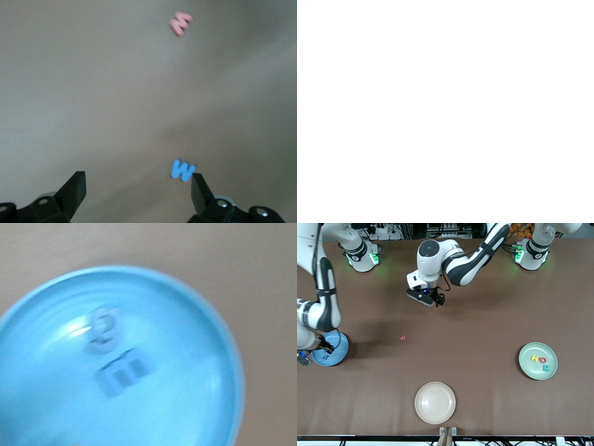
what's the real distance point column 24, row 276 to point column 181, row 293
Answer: roughly 11 cm
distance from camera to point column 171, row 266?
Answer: It's 26 cm away.
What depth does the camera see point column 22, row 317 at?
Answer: About 22 cm from the camera.
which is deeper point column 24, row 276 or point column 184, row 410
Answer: Point column 184, row 410 lies farther out.
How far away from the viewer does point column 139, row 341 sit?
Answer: Maybe 25 cm.
